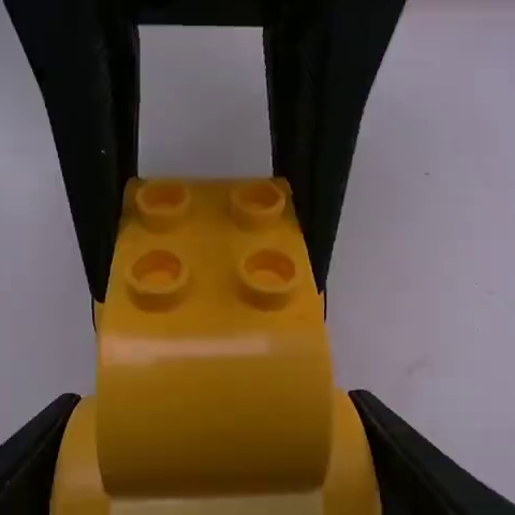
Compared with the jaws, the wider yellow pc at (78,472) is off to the left.
